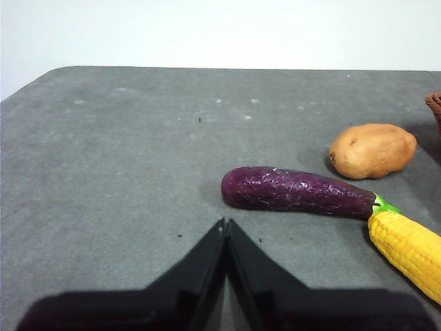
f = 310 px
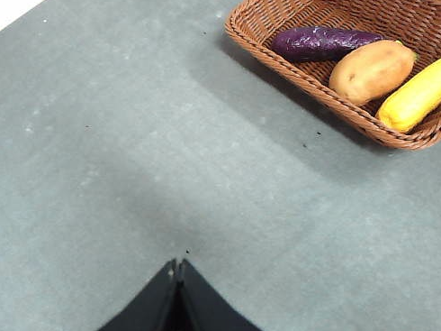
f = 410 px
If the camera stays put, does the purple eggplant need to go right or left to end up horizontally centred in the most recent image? Left.
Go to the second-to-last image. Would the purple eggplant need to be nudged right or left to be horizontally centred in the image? Left.
